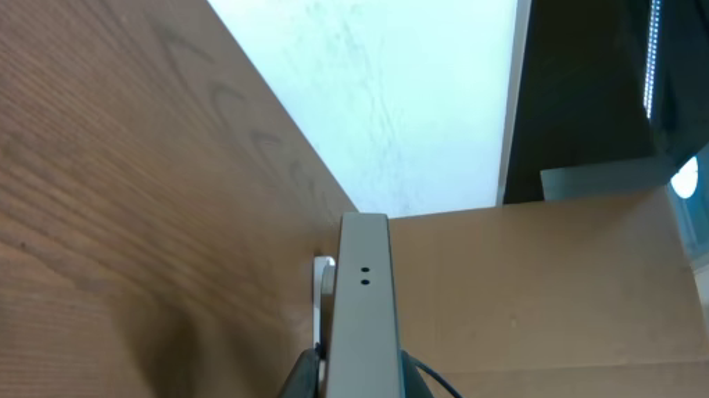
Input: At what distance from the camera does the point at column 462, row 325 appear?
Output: ~110.1 cm
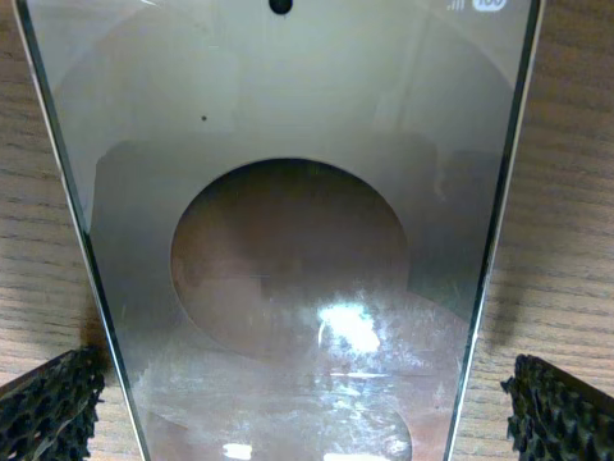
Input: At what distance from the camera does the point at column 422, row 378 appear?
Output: ~10.0 cm
